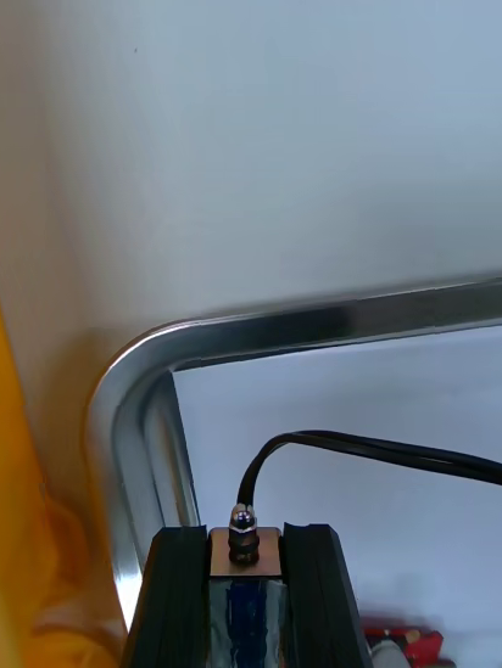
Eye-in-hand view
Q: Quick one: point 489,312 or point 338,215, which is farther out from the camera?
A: point 338,215
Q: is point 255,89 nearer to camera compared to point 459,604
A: yes
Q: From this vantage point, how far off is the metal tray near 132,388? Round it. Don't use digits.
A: fourteen centimetres
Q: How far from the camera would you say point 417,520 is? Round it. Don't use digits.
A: nineteen centimetres
